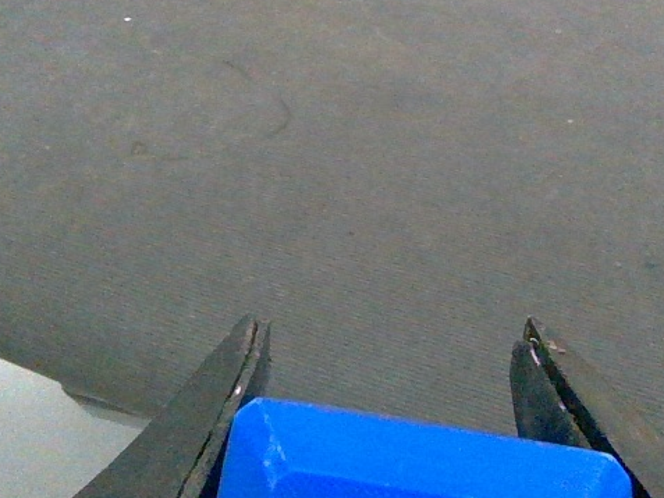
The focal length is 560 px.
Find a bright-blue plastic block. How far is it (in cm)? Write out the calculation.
Location: (298, 458)
Edges: (226, 455), (607, 455)
Span in the image = 607 − 226 = 381 px
Actual span ≈ 4.6 cm
Depth = focal length × actual span / span in the image = 560 × 4.6 / 381 = 6.8 cm
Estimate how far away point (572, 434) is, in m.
0.073
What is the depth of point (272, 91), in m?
0.417
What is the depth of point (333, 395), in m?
0.264
